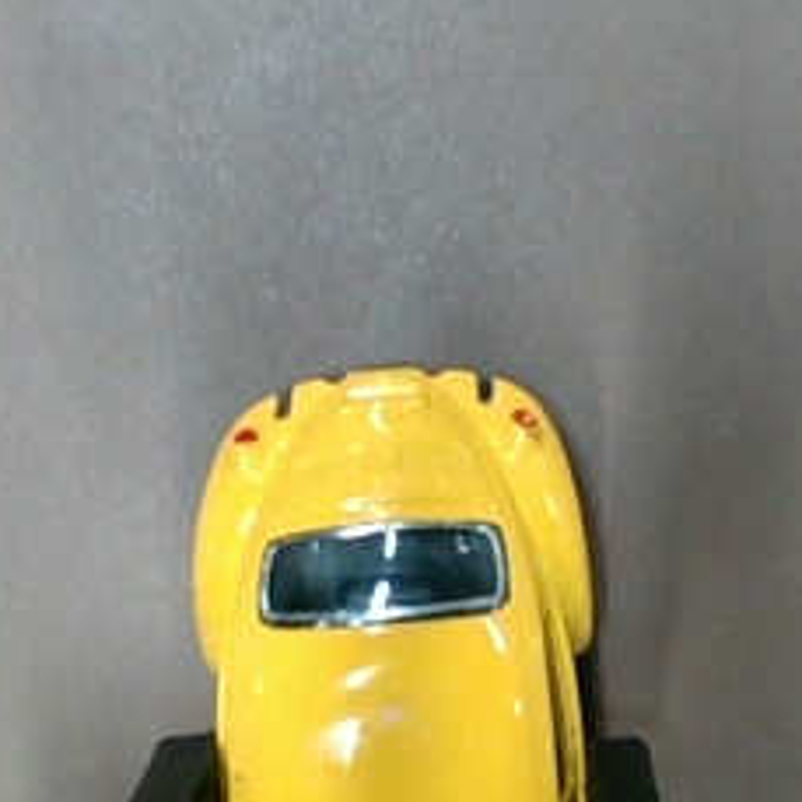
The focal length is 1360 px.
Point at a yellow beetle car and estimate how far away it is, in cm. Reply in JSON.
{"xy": [390, 572], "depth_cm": 14.8}
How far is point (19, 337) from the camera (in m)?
0.172
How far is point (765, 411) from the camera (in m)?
0.169
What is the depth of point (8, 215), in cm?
17.3
